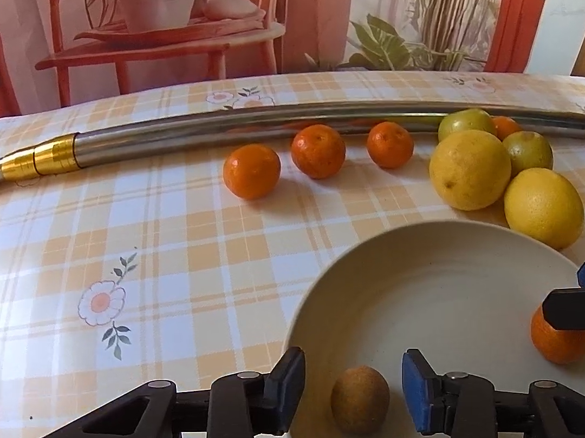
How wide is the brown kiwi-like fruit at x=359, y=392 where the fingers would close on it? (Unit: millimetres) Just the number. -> 25
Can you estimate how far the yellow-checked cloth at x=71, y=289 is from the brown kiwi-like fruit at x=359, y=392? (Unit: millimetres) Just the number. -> 181
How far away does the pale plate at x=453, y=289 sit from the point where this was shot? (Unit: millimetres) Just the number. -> 225
